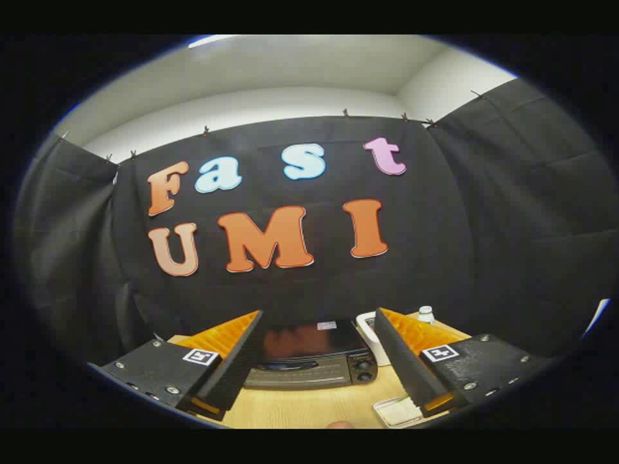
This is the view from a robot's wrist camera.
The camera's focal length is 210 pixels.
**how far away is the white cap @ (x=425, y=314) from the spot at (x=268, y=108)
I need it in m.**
1.589 m

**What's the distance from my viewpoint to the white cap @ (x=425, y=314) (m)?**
0.482 m

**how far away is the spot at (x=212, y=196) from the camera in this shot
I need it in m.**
0.809 m

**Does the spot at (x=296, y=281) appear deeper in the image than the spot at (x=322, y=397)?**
yes

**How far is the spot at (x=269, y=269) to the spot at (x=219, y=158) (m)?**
0.588 m

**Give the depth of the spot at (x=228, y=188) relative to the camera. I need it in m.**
0.809 m

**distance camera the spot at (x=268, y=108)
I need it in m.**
1.224 m

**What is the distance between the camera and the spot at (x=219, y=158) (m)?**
0.819 m

